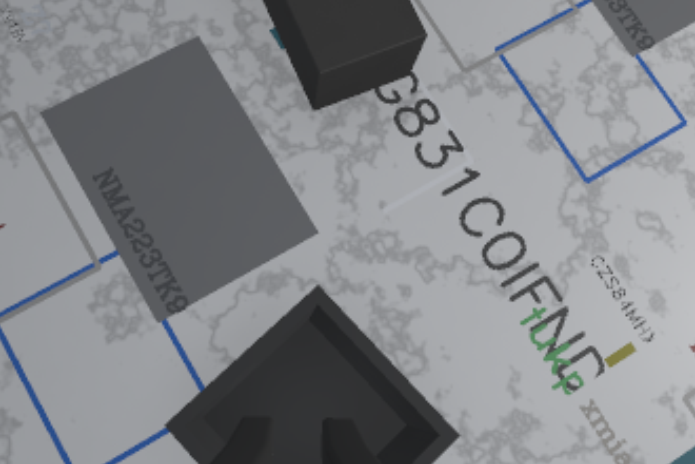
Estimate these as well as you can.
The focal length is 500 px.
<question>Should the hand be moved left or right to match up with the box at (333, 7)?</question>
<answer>right</answer>
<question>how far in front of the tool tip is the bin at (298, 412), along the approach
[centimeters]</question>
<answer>14.0 cm</answer>
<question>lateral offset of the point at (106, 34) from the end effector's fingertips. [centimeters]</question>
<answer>left 12.2 cm</answer>
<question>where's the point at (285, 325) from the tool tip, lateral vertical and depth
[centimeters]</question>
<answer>left 0.7 cm, up 1.0 cm, forward 9.9 cm</answer>
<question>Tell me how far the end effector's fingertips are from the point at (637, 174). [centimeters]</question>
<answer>31.0 cm</answer>
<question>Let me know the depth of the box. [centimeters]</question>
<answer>28.5 cm</answer>
